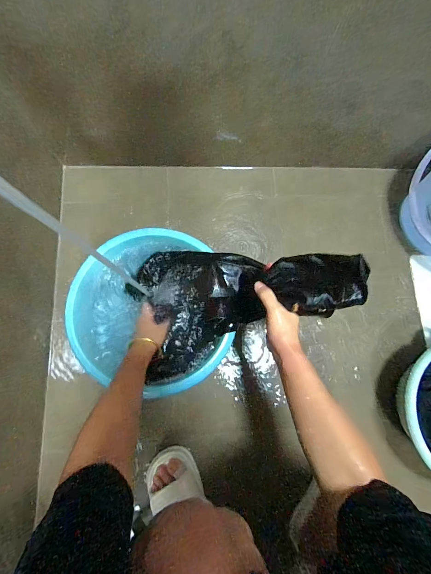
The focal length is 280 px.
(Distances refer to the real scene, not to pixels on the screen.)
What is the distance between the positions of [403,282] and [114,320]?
73.9 cm

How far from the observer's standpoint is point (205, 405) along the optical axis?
2.203 feet

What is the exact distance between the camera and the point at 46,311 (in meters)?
0.657

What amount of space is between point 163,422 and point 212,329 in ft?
0.874

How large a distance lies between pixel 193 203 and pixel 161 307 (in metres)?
0.342

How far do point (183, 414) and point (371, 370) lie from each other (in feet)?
1.542

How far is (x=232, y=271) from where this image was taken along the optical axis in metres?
0.567

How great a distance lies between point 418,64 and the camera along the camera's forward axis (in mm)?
613

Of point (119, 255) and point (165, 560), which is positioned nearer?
point (165, 560)

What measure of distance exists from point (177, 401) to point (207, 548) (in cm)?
33.7

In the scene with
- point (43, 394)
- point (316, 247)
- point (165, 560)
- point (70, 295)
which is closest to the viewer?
point (165, 560)

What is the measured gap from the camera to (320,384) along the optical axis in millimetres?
397

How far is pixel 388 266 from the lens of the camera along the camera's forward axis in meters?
0.752

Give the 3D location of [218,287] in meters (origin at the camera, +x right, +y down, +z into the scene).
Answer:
(0.006, 0.000, 0.568)

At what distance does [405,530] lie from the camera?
29.0 cm

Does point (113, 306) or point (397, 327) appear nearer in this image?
point (113, 306)

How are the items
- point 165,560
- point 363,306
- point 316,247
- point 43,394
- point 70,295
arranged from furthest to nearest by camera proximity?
point 316,247 → point 363,306 → point 43,394 → point 70,295 → point 165,560

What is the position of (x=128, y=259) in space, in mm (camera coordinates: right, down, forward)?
(-193, -62, 615)

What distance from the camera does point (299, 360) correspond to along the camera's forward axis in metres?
0.409

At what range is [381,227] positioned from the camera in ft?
2.580

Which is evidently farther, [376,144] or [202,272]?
[376,144]

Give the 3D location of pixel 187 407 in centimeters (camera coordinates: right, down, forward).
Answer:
(-6.7, 28.8, 66.3)

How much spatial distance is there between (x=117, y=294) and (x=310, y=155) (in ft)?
2.241
